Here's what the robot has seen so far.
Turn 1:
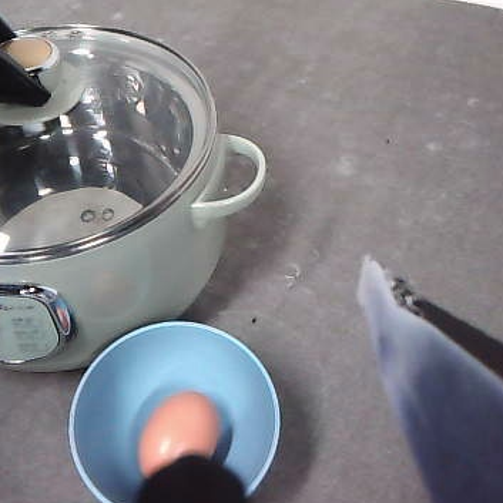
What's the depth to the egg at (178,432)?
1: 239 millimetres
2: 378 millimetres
2: 378 millimetres
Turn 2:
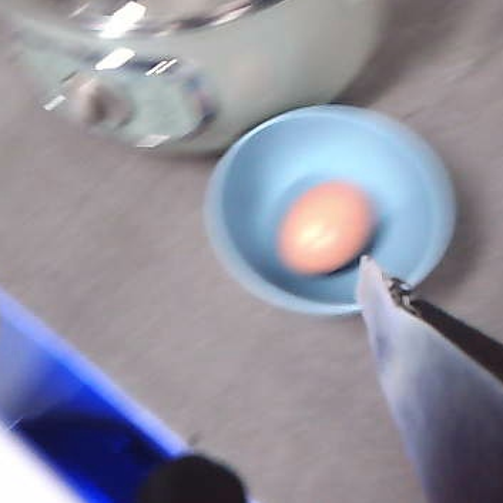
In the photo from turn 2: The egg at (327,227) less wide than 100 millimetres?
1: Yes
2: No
1: Yes
